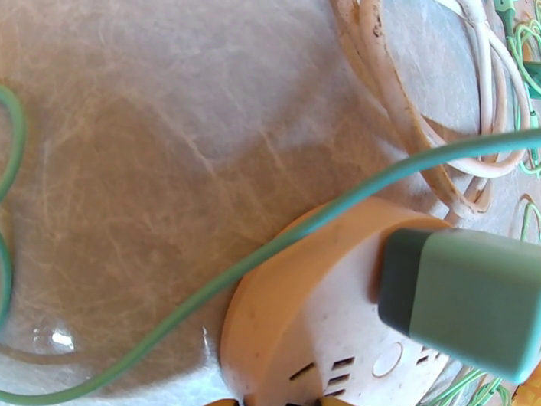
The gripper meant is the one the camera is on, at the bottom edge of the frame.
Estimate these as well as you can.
What translation, sideways and vertical only, points the jaws at the teal charger (m)?
right by 0.042 m, up by 0.049 m
